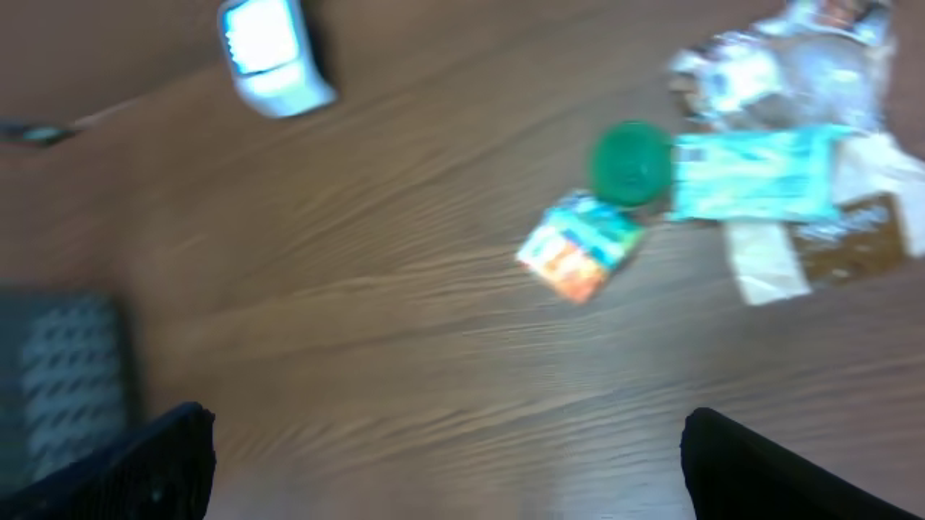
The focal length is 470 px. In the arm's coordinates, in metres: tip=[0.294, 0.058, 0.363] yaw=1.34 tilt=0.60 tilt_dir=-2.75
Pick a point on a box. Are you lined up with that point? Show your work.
Box: at (580, 249)
Spot straight below the gripper: (606, 312)
Offset right in the picture ≈ -0.021 m
Offset up in the picture ≈ 0.059 m
Picture right, in the arm's axes = (cos(yaw), sin(yaw)) = (cos(1.34), sin(1.34)) = (0.229, 0.973)
Picture up, in the arm's axes = (-sin(yaw), cos(yaw)) = (-0.973, 0.229)
Move = offset right × picture right + offset up × picture up = -0.021 × (0.229, 0.973) + 0.059 × (-0.973, 0.229) = (-0.062, -0.007) m
Goal = tip + move = (0.294, 0.058) + (-0.062, -0.007) = (0.232, 0.051) m
Distance to move = √((-0.062)² + (-0.007)²) = 0.062 m
Lined up (within 0.02 m)? 0.062 ≥ 0.02, so no
